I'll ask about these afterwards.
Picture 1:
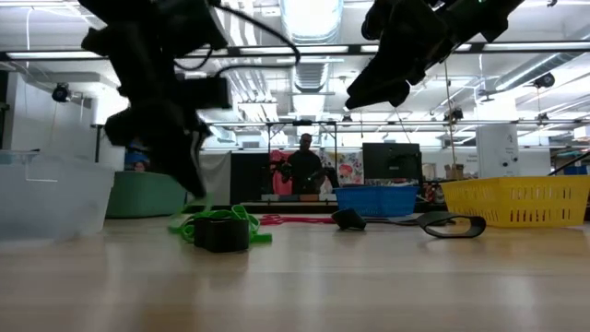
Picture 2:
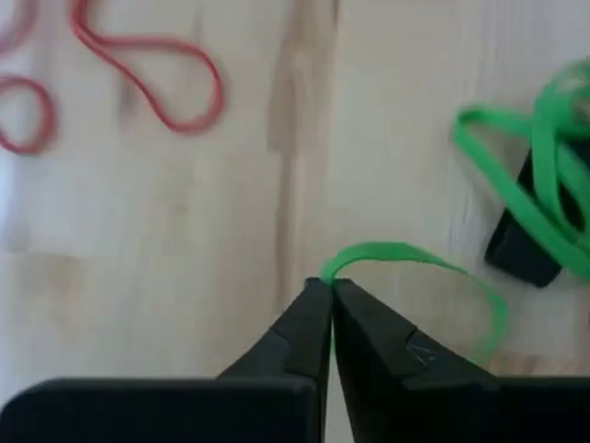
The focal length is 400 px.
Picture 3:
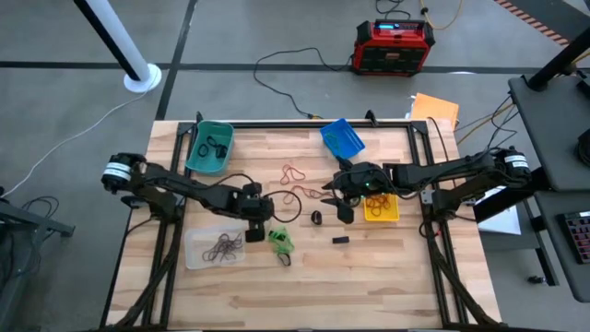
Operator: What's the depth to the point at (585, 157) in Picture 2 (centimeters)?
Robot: About 11.6 centimetres
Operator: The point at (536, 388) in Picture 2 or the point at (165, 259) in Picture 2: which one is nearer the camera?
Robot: The point at (536, 388) in Picture 2
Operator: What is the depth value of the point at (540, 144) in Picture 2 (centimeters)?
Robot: About 11.9 centimetres
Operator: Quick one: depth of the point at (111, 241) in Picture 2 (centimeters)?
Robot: About 15.6 centimetres
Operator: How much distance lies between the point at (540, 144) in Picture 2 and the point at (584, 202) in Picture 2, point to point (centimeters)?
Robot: About 2.1 centimetres
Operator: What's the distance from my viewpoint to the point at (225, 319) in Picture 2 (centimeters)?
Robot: About 14.7 centimetres
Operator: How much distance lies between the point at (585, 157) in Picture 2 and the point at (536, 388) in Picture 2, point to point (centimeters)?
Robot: About 10.9 centimetres
